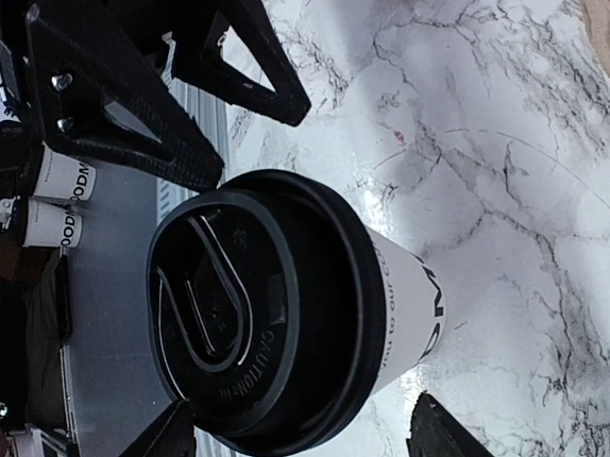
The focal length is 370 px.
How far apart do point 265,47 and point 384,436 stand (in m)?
0.200

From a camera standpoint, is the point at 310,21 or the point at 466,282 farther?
the point at 310,21

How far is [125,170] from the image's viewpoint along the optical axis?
1.523 ft

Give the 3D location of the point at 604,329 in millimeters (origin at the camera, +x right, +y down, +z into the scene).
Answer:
(134, 45, 122)

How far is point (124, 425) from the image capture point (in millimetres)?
368

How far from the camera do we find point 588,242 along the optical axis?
13.4cm

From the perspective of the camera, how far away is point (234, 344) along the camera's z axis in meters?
0.094

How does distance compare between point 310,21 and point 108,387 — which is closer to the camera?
point 310,21

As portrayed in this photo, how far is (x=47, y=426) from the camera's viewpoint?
61.8cm

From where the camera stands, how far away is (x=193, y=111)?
37.1 centimetres

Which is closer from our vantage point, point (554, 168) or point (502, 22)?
point (554, 168)

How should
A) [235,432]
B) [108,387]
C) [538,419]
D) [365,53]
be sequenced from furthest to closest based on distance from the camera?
[108,387] → [365,53] → [538,419] → [235,432]

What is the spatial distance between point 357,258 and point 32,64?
0.380 ft

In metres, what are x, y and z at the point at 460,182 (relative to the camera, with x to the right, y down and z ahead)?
(0.082, -0.024, 0.180)

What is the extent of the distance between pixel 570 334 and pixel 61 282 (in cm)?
74.7

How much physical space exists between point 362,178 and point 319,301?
150 millimetres

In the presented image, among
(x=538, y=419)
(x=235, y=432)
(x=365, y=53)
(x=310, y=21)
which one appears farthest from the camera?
(x=310, y=21)

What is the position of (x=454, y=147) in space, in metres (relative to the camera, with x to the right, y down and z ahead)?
(0.081, -0.044, 0.185)

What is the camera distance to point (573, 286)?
5.34 inches

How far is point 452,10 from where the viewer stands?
0.644ft

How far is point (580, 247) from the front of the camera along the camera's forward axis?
0.446 feet

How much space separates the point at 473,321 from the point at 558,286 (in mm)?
46

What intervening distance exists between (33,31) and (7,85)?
0.156 feet
